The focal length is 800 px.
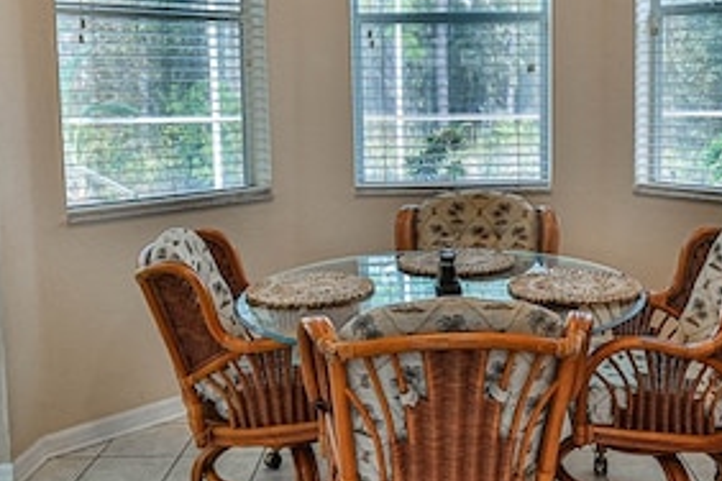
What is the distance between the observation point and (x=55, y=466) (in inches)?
124

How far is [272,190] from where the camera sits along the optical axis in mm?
3615

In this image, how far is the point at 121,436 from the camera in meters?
3.41

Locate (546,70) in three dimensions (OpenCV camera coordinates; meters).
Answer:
(0.84, -0.77, 3.50)

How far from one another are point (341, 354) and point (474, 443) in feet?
1.21

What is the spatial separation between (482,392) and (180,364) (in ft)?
3.52

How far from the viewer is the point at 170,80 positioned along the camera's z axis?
11.1 feet

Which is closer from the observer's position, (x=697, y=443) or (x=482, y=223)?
(x=697, y=443)

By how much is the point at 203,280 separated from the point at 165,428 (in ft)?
3.86

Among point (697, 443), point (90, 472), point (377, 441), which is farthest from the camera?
point (90, 472)

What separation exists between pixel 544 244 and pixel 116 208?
1.70m

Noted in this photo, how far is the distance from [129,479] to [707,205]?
2485 mm

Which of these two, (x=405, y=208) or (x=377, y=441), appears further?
(x=405, y=208)

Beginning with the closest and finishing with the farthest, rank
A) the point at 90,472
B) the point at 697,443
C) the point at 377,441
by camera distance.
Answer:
1. the point at 377,441
2. the point at 697,443
3. the point at 90,472

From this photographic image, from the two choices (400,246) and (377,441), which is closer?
(377,441)

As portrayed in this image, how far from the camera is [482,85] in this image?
358cm

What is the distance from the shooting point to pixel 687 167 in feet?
10.9

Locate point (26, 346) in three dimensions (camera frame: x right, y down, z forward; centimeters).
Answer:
(-118, 37, 303)

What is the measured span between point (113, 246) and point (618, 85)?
7.26ft

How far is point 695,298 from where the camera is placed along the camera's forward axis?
2599 mm

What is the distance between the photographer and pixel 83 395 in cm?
330

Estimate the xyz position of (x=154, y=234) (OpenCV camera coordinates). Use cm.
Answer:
(-83, -4, 338)

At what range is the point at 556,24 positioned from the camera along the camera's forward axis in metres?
3.42
